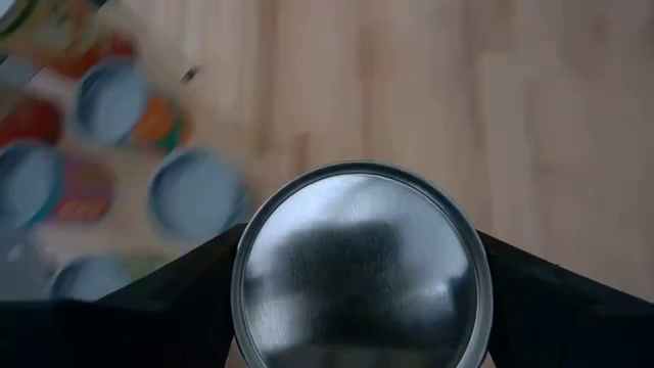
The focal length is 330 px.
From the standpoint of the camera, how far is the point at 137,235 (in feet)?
0.92

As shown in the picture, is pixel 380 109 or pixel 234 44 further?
pixel 234 44

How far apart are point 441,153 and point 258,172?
22.8cm

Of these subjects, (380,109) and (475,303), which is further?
(380,109)

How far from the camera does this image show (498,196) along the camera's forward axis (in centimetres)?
37.3

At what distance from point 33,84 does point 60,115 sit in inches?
1.66

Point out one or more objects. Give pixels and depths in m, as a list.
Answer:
- silver-topped can [363,267]: 0.087 m

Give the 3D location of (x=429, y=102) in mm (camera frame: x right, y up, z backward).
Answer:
(122, 102, -401)

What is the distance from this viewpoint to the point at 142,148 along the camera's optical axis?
9.91 inches

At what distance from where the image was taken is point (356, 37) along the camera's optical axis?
43.1cm

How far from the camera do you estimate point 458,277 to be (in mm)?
85

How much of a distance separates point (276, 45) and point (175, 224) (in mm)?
318

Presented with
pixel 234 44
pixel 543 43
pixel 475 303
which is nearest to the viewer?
pixel 475 303

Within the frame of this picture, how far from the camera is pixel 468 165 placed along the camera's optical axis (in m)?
0.38

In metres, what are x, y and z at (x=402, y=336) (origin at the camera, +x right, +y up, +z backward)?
(0.018, -0.037, -0.082)

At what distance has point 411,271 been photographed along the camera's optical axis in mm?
86

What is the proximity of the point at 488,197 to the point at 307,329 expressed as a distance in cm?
34.7

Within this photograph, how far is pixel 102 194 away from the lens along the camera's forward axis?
277 millimetres
